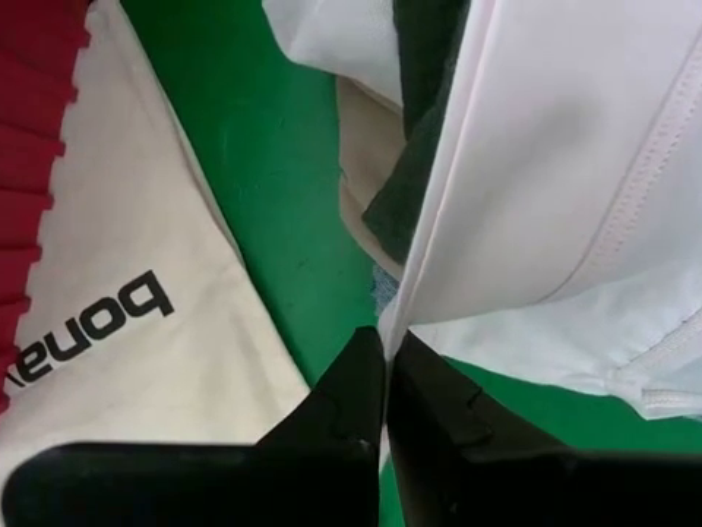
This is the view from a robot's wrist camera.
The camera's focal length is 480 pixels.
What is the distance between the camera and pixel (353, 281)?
It's about 0.247 metres away.
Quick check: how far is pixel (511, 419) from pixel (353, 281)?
I get 0.183 metres.
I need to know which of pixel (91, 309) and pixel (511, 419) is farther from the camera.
Pixel (91, 309) is further.
